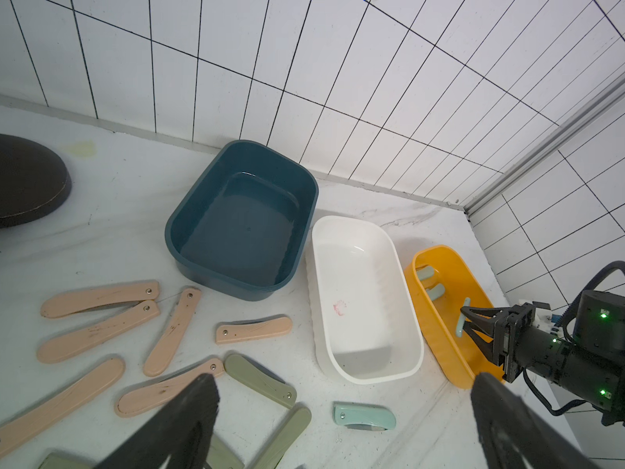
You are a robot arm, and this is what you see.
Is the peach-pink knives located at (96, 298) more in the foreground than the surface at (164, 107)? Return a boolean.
true
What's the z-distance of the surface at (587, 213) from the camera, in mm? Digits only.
552
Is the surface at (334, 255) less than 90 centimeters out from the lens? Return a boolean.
true
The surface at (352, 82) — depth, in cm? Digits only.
46.5
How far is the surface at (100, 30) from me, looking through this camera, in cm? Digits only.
38.0
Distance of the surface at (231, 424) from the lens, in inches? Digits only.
12.0
